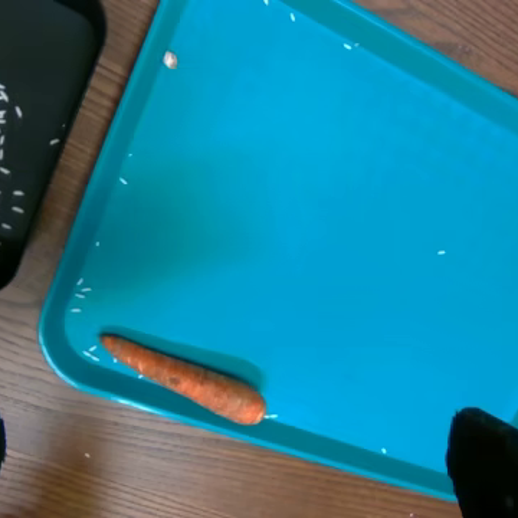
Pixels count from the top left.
Input: How far is the carrot from the end of the gripper fingers? In inches, please. Round it. Spell it out.
Output: Nine inches
